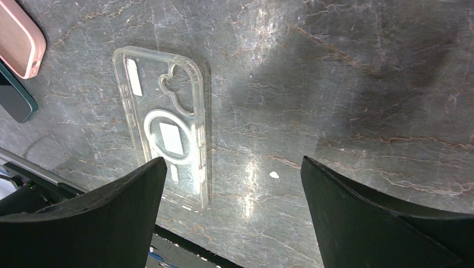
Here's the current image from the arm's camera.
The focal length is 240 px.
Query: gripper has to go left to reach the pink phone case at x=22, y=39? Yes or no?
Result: yes
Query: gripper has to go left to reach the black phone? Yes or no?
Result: yes
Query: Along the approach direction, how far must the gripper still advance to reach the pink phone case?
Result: Around 138 mm forward.
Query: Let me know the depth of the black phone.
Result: Its depth is about 296 mm.
